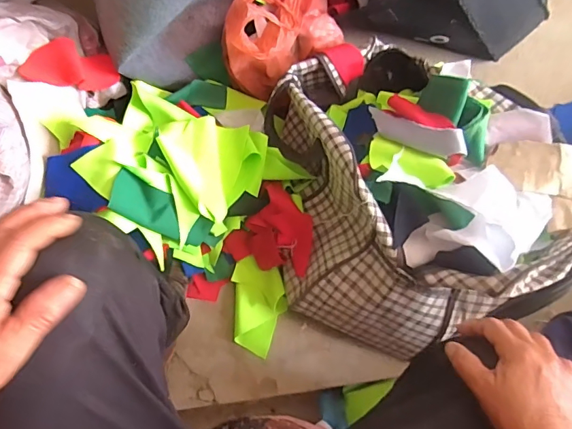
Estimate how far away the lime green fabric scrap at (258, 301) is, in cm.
71.9
